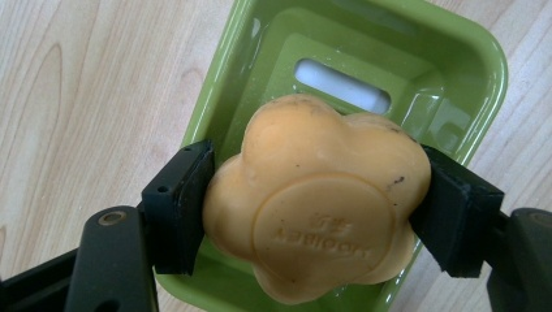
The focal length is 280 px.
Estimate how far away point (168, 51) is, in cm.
12.8
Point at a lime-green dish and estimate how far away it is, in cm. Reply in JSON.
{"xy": [402, 46], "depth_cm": 10.2}
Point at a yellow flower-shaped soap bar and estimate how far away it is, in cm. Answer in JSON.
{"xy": [315, 195], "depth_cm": 6.2}
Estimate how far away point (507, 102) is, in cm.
12.4
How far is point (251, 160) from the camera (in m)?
0.065
